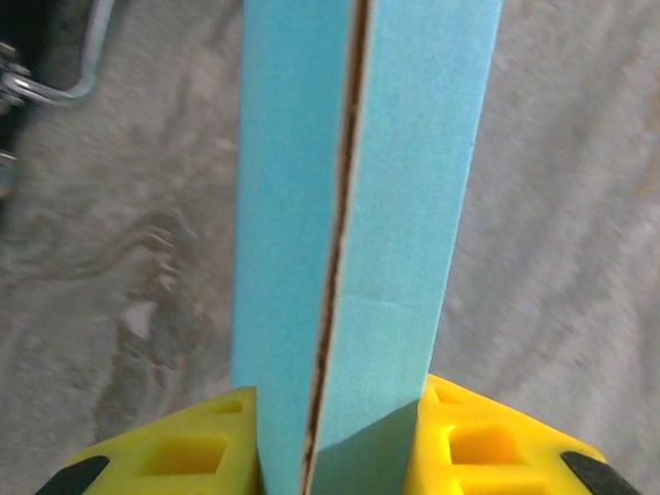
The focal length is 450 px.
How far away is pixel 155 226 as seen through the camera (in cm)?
23.8

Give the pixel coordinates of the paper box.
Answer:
(352, 192)

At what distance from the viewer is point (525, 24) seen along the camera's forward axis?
189mm

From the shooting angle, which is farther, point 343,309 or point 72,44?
point 72,44

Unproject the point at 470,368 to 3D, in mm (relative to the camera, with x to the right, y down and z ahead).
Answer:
(63, 55, 206)

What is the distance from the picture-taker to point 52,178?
0.251 meters

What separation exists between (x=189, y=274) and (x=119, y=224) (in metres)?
0.050

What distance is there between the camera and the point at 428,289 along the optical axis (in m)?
0.066

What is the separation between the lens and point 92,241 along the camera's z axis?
248 millimetres

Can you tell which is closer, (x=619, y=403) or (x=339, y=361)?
(x=339, y=361)

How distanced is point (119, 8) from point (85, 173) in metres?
0.090

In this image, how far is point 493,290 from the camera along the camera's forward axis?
0.201 metres

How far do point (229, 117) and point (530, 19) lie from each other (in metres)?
0.143

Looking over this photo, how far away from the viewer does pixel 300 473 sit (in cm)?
7.0

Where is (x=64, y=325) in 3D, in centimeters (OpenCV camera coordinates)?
(-15.3, 4.5, 25.7)

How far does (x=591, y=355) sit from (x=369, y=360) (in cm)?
16.7

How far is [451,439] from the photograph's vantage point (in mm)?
70

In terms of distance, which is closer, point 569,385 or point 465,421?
point 465,421
